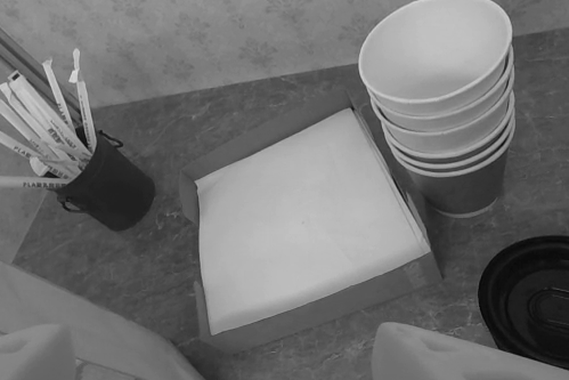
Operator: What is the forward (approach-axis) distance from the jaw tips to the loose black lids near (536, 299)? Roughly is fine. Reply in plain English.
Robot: The loose black lids near (536, 299) is 6 inches ahead.
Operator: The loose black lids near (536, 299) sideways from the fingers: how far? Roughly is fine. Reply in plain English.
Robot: 8 inches to the right or so.
